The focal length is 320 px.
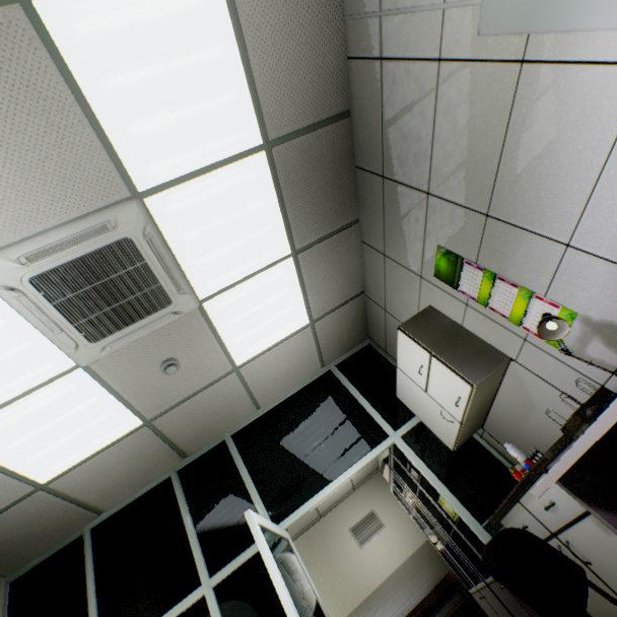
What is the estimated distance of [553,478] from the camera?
5.20 feet

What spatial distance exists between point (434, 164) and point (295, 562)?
347cm

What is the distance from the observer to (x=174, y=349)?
297cm

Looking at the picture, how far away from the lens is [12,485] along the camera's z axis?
2.82 m

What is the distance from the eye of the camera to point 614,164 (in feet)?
4.71

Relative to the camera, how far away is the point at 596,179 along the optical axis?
1.52 meters

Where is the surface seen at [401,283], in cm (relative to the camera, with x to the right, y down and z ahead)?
(94, -26, 331)

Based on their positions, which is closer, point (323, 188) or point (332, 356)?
point (323, 188)

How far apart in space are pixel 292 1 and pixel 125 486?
4623 millimetres

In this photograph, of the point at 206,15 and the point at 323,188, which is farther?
the point at 323,188

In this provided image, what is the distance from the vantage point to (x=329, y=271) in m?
3.53

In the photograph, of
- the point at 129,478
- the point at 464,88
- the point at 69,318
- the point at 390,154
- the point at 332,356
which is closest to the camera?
the point at 464,88

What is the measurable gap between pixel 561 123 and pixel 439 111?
71 cm

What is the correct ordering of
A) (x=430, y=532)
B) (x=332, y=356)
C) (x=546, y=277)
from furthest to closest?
(x=430, y=532), (x=332, y=356), (x=546, y=277)

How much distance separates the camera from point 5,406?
8.00 feet

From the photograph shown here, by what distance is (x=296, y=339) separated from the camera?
3841mm

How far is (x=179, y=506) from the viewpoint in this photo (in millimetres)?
3573

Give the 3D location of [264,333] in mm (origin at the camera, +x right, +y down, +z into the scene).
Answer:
(-475, 264, 3494)

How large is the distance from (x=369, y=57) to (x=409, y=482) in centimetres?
493

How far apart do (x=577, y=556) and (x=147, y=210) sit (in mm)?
3660

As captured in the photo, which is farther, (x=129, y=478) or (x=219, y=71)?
(x=129, y=478)

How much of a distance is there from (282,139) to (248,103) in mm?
367

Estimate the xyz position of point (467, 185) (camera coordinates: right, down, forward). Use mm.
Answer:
(1031, -802, 2103)
